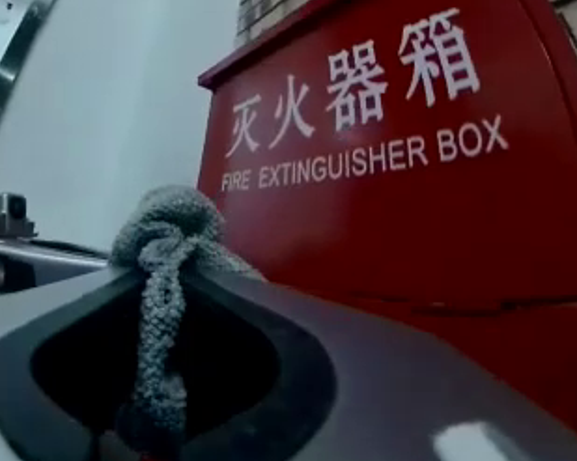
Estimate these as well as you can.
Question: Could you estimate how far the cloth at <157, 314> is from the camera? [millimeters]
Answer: It's roughly 98 millimeters from the lens.

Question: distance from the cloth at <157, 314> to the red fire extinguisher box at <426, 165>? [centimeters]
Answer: Just about 16.0 centimeters.

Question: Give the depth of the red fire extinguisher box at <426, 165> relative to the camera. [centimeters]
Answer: It's about 17.2 centimeters away.

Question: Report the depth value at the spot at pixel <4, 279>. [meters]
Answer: Roughly 0.117 meters from the viewpoint.

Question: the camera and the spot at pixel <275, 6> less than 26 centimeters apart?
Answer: no

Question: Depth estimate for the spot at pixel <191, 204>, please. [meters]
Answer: Maybe 0.115 meters.

